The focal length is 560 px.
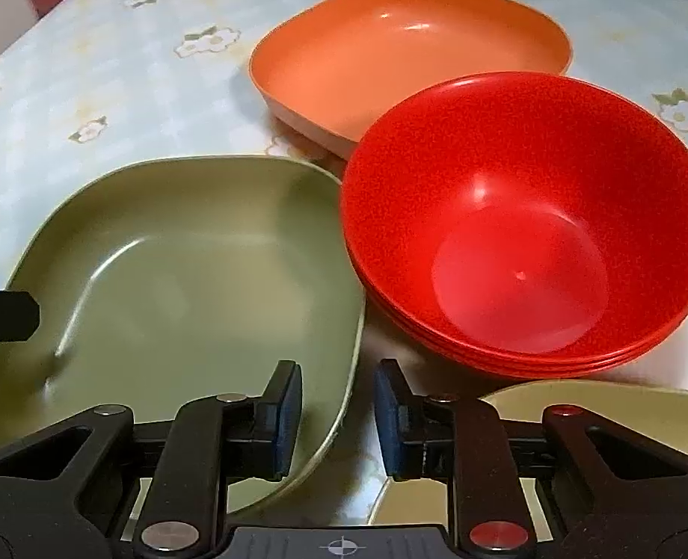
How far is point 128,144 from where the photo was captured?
30.4cm

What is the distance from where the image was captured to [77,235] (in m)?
0.226

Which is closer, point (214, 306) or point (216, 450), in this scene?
point (216, 450)

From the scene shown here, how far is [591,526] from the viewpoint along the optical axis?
0.189 ft

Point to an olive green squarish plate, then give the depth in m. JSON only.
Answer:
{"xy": [182, 287], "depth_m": 0.219}

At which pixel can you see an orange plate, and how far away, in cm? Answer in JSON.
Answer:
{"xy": [407, 56], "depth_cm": 30.3}

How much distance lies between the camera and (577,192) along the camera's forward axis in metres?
0.207

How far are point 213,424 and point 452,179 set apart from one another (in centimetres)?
15.7

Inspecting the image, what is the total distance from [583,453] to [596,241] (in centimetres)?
14.9

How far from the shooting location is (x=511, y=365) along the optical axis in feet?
0.466

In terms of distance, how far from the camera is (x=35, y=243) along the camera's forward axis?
20.8 cm

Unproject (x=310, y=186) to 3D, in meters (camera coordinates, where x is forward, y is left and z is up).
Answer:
(0.225, 0.014, 0.038)

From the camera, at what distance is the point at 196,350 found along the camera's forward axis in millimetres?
194

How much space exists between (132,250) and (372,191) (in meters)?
0.118

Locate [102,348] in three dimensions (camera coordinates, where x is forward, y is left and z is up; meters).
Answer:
(0.197, 0.091, -0.027)

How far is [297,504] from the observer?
175 mm

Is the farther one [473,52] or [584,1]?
[584,1]

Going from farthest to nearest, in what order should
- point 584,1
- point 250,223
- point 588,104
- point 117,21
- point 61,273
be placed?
1. point 117,21
2. point 584,1
3. point 250,223
4. point 61,273
5. point 588,104

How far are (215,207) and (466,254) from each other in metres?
0.110
